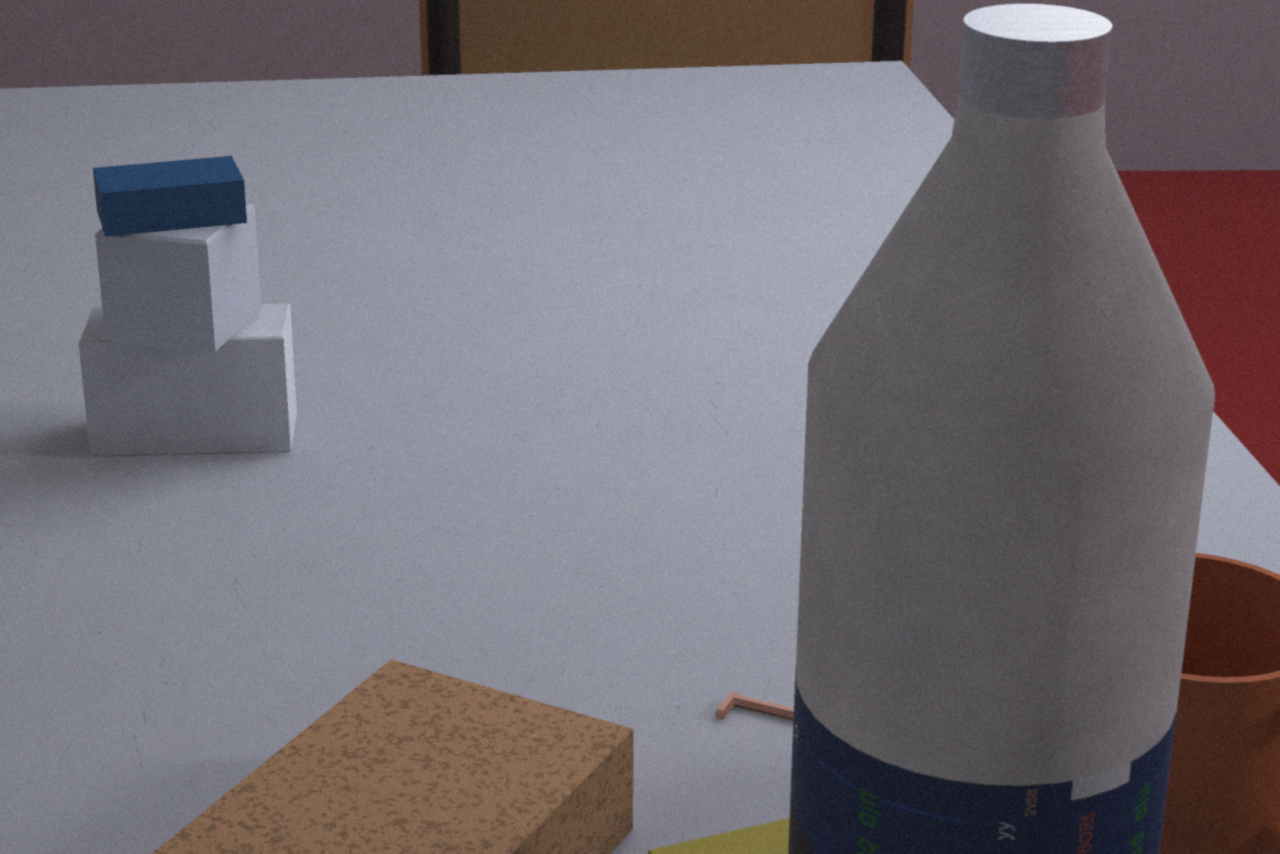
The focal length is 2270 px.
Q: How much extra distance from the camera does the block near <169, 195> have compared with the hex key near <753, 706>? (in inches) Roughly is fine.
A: Roughly 5 inches
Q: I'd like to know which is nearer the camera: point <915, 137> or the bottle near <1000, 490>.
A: The bottle near <1000, 490>
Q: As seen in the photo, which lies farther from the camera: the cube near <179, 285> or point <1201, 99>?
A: Point <1201, 99>
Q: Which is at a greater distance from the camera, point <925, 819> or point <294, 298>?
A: Point <294, 298>
